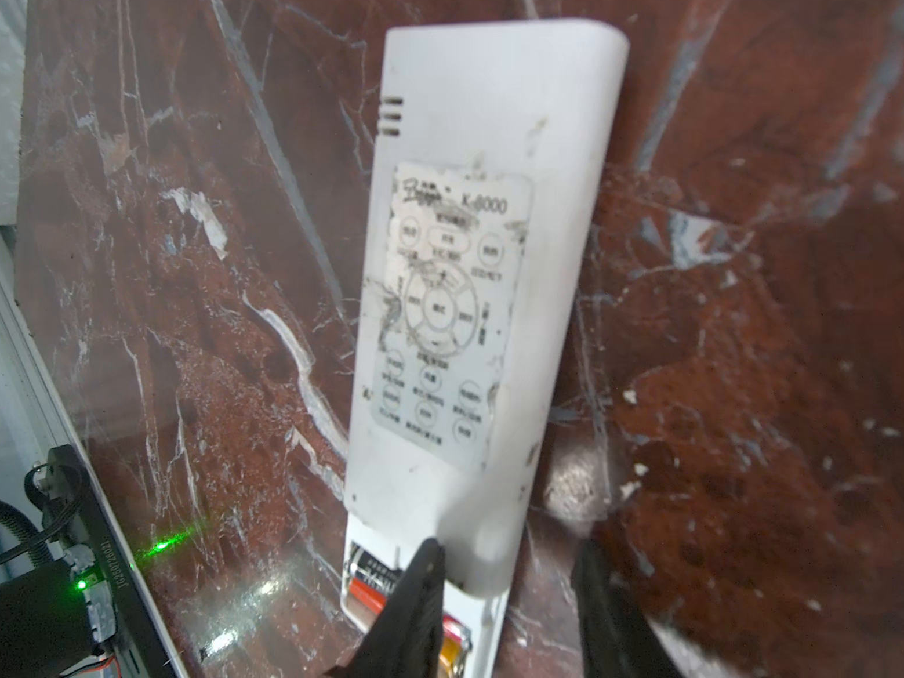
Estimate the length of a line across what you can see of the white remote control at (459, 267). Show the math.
Actual size ~ 12.3 cm
Endpoints: (394, 571), (512, 22)
Size in the image = sqrt((512 - 394)**2 + (571 - 22)**2) = 562 px
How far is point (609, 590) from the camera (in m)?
0.074
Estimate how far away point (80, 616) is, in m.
0.244
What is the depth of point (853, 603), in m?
0.071
